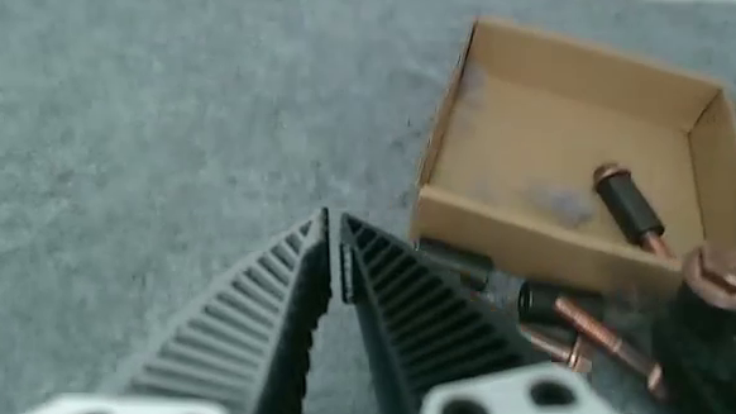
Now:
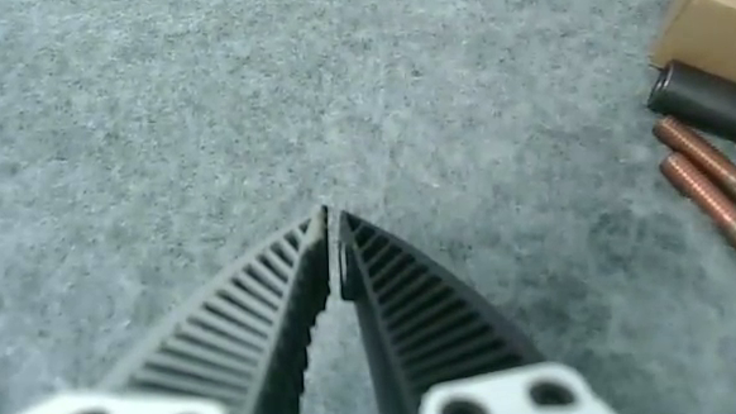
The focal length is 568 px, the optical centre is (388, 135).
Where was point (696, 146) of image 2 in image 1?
hidden
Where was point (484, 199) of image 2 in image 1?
hidden
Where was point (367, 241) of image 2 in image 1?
on the gripper
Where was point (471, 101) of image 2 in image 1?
hidden
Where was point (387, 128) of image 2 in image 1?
hidden
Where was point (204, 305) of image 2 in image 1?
on the gripper
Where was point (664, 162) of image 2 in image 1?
hidden
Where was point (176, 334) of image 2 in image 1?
on the gripper
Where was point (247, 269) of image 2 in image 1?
on the gripper
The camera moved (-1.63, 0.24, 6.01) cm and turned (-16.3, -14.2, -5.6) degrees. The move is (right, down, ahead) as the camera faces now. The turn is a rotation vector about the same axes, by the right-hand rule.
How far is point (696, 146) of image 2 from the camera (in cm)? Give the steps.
Match in image 1: hidden, so can't triangulate
Estimated depth ≈ 18.2 cm
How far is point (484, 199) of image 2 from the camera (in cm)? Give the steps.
Match in image 1: hidden, so can't triangulate
Estimated depth ≈ 18.8 cm
